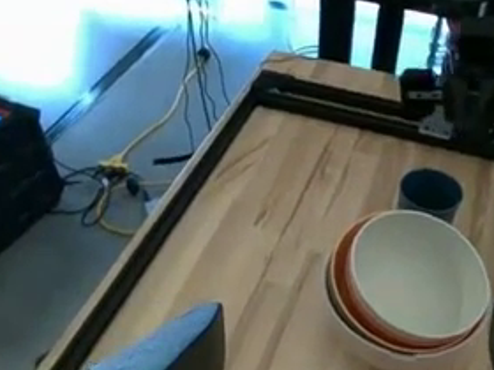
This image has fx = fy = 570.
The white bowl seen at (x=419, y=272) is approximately 15.4 centimeters in width.
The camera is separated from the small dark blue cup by 73.8 centimeters.
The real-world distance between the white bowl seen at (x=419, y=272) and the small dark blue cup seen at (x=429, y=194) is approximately 14.8 centimeters.
